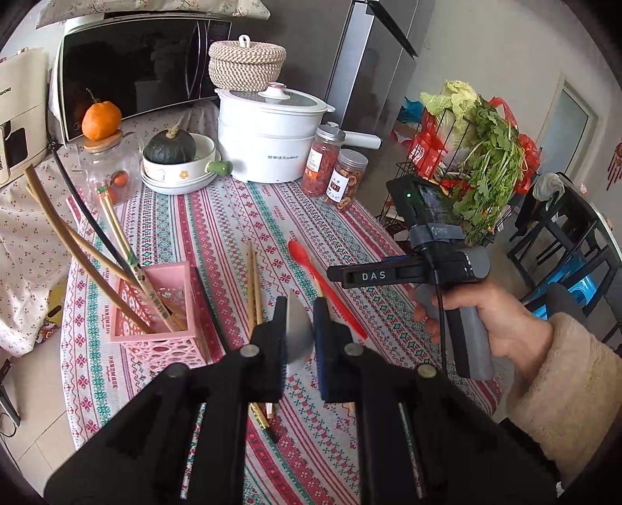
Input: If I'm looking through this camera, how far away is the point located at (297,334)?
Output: 4.7 inches
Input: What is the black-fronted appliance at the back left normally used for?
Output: Heating food
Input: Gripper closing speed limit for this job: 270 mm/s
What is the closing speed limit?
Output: The gripper closing speed limit is 270 mm/s.
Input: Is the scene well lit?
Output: Yes, the scene is bright enough to see the objects on the table clearly.
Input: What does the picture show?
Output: A gripper reaches over a patterned tablecloth with a pink basket, chopsticks, jars and a white pot, while a hand holds another gripper device at the right.
